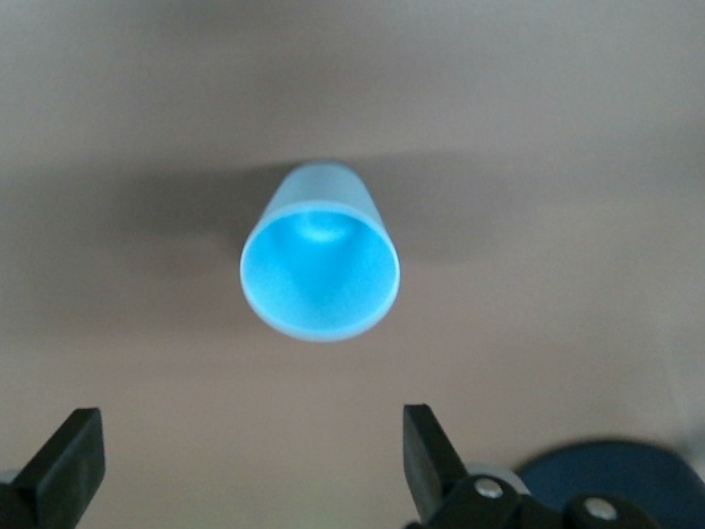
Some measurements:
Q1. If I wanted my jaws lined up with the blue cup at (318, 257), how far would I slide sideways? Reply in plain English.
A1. The lateral offset of the blue cup at (318, 257) from the gripper fingertips is 3.1 cm right.

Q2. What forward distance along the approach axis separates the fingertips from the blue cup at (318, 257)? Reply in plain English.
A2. For the fingertips to be even with the blue cup at (318, 257), the arm must advance 16.0 cm.

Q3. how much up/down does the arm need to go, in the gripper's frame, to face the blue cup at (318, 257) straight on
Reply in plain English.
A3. To bring the jaws onto the blue cup at (318, 257) vertically in the wrist view, the gripper should travel 2.2 cm up.

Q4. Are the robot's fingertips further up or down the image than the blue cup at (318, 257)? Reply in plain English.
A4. The robot's fingertips are further down in the image.

